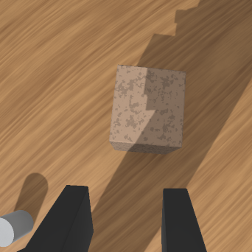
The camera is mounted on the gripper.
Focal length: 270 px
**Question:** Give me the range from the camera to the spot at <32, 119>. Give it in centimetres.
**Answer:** approximately 29.6 centimetres

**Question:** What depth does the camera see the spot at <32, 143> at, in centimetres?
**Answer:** approximately 29.2 centimetres

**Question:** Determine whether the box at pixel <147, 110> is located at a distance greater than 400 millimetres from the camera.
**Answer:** no

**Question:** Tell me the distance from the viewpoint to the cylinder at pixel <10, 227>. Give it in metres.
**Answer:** approximately 0.222 metres

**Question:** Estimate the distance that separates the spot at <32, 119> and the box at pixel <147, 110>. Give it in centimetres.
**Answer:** approximately 15.7 centimetres

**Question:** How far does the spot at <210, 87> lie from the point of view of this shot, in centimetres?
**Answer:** approximately 30.1 centimetres

